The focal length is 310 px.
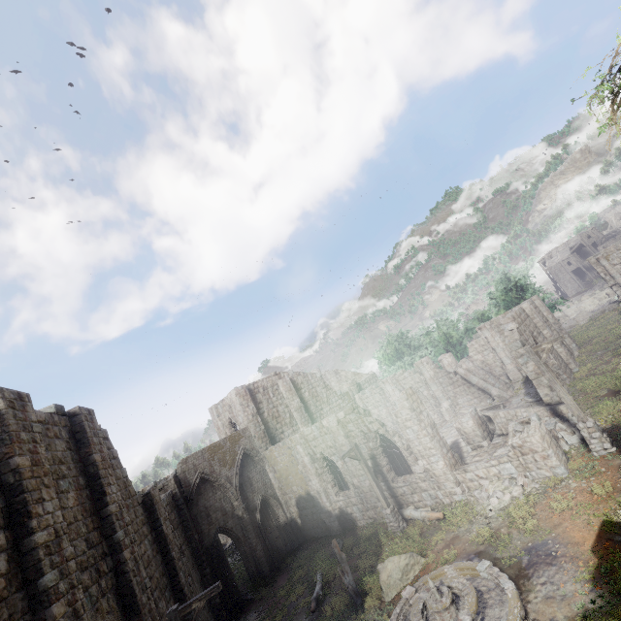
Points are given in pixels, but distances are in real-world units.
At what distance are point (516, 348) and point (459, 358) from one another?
19.2 meters

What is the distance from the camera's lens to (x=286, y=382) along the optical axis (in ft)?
104

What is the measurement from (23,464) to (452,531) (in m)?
15.7

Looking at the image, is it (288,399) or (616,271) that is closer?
(288,399)

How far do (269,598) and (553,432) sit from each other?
18.6 meters

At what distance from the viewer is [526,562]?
966 cm

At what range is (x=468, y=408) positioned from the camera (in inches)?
1033

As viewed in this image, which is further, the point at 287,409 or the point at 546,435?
the point at 287,409

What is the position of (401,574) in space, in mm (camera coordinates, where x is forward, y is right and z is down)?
(12109, 3538, 10312)

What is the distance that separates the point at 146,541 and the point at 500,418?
20.1 m

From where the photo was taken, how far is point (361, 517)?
20312mm

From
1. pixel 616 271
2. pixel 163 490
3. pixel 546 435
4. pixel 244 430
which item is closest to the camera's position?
pixel 546 435

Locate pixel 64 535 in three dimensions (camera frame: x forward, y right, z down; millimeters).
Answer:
(8656, -6857, 6262)

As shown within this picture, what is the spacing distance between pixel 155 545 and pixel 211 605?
23.6 feet

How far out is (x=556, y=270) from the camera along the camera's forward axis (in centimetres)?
6862

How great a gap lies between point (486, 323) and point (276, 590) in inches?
1104

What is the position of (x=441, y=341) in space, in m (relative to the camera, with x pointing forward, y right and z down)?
(36.41, 15.30, 3.58)

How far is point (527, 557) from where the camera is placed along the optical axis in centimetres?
981

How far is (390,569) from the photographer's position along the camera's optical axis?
12133mm

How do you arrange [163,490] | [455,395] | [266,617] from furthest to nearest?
[455,395] > [163,490] > [266,617]

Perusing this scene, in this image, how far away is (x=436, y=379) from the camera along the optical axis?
30109 millimetres

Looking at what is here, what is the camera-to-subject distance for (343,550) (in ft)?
59.2
